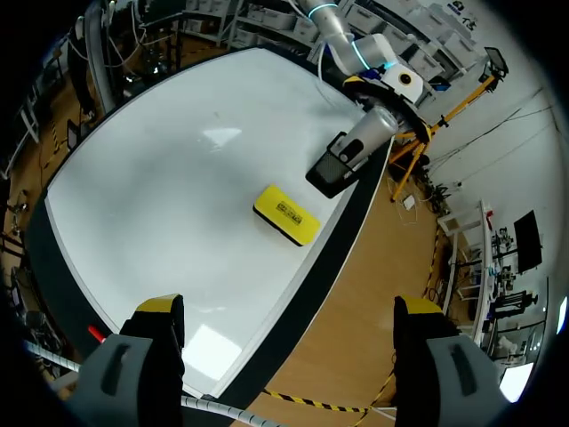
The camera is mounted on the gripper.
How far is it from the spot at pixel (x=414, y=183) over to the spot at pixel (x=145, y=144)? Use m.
2.509 m
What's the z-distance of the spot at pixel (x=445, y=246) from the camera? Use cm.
185.9 cm
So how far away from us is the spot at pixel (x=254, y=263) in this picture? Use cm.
28.6 cm
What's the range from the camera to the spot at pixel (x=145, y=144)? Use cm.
27.3 cm
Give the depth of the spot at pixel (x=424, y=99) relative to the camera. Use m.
1.348 m
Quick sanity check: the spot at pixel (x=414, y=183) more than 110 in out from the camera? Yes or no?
no
